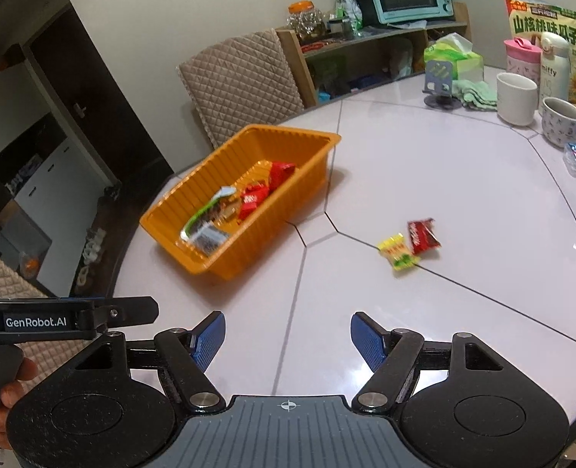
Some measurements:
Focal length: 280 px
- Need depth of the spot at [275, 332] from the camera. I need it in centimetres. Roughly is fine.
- Somewhere near 30 centimetres.
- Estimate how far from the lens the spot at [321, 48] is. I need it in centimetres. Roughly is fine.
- I'd say 91 centimetres.
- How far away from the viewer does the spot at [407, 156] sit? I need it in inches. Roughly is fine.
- Estimated at 16 inches.
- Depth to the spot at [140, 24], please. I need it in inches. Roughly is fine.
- That's 36 inches.
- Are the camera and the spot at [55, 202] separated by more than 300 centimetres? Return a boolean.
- False
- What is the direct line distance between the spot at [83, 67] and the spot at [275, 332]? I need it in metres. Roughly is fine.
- Straight line: 3.12 metres.
